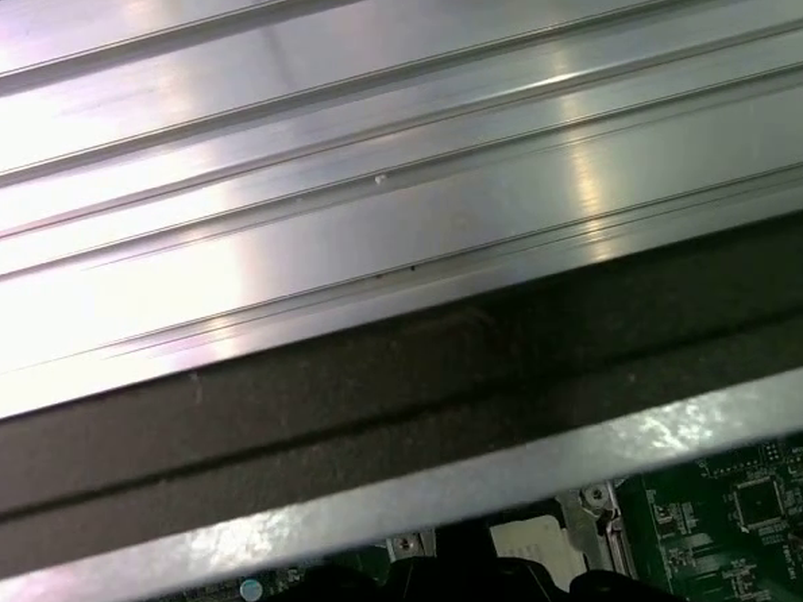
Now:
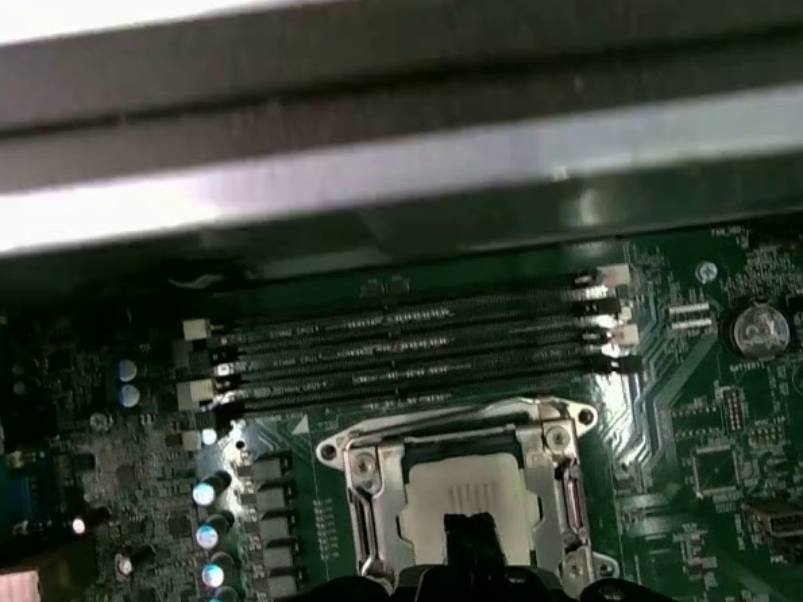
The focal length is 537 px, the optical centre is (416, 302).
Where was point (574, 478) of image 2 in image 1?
[617, 530]
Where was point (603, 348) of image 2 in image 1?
hidden
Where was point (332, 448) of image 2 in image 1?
hidden
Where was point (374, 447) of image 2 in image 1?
hidden
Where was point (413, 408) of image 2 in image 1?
hidden
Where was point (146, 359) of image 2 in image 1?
hidden
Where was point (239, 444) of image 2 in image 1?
hidden
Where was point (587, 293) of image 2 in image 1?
hidden
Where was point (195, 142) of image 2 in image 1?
[240, 491]
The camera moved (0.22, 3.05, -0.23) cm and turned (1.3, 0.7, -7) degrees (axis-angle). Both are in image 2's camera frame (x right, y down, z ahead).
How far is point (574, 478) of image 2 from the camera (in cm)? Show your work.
In image 1: (617, 530)
Lens distortion: small
With the camera's turn undone = (617, 530) rotated by (-1.3, -0.7, 7) degrees = (581, 566)
Disparity in y = 566 − 478 = 88 px
Pixels from centre = 566 − 302 = 264 px
Depth = (focal length × move down − pixels from centre × move ahead) / disparity = (537 × 3.05 − 264 × (-0.23)) / 88 = (1637.85 − (-60.72)) / 88 = 1698.57 / 88 = 19.3 cm
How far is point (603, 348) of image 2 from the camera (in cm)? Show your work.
In image 1: hidden, so can't triangulate
Estimated depth ≈ 18.9 cm
